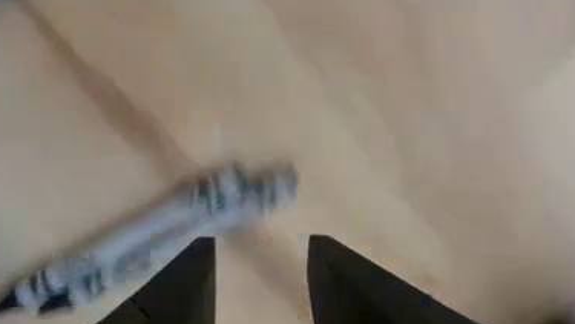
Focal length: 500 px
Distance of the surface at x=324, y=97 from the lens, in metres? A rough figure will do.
Somewhere near 0.15 metres.
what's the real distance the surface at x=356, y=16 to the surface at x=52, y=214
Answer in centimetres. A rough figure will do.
That's roughly 11 centimetres.
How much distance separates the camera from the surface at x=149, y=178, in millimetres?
Maybe 148 millimetres.
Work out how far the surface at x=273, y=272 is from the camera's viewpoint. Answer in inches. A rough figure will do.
Estimated at 7 inches.
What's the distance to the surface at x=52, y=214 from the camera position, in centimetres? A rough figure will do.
Its depth is about 14 centimetres.
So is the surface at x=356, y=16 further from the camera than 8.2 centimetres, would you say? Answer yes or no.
Yes.
